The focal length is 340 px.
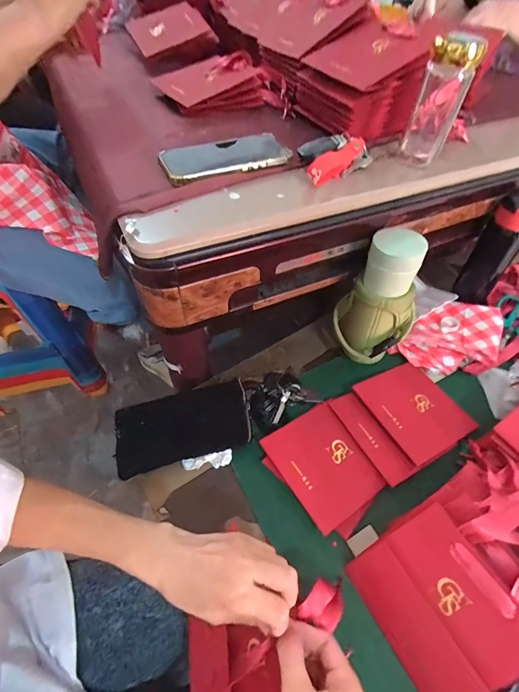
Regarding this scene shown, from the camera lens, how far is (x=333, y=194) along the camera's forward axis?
0.435 meters

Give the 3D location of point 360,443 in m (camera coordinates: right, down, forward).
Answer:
(0.145, 0.139, 0.481)

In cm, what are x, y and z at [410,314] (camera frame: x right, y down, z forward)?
(22.2, -4.6, 49.5)

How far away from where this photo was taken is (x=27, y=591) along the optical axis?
0.419 m

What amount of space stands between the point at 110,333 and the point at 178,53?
83.9 cm

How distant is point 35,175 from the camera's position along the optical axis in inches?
24.45

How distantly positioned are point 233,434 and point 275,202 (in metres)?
0.313

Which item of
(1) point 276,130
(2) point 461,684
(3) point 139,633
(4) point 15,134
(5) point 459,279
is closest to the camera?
(2) point 461,684

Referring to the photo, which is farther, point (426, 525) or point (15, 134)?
point (15, 134)

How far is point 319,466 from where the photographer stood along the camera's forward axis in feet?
1.516

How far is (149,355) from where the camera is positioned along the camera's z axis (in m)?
1.092

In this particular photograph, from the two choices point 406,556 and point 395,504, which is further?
point 395,504

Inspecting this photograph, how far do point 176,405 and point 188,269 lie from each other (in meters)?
0.237

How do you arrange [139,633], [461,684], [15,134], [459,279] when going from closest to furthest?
[461,684] < [139,633] < [459,279] < [15,134]

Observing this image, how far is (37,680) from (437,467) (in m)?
0.541

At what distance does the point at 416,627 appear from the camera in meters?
0.346

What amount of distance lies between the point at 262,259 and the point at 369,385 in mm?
264

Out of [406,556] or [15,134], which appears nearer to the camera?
[406,556]

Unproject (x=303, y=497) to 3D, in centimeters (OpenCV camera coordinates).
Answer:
(5.7, 19.8, 44.1)

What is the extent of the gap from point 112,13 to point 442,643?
4.139 ft

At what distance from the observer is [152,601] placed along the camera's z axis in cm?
43.8

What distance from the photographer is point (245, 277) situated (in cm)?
41.5

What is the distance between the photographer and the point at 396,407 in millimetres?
508
